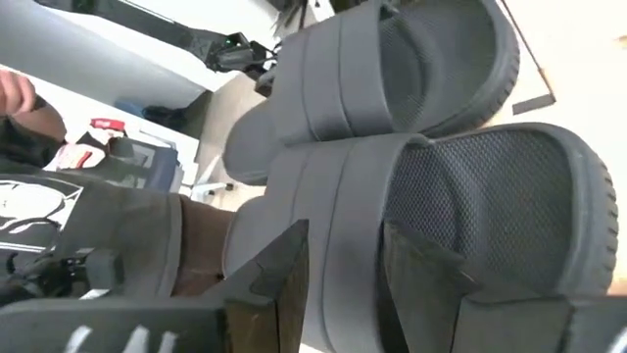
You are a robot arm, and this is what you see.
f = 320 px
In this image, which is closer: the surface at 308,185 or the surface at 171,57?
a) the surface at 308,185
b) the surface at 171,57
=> a
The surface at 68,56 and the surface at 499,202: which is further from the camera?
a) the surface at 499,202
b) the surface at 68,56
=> b
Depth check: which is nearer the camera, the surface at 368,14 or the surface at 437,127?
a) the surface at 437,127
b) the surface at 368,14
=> a
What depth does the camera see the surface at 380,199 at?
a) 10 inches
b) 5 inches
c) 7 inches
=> b
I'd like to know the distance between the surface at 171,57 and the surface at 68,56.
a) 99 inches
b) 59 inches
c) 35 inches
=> c
